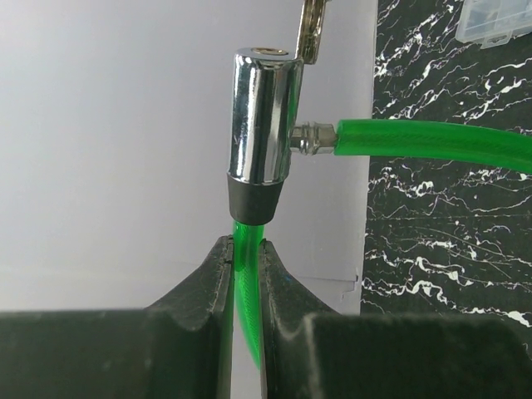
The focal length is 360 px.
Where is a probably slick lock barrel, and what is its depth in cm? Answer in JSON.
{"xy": [268, 70], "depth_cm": 10.0}
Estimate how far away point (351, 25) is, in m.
0.851
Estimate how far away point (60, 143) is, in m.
0.673
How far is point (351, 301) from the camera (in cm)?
79.6
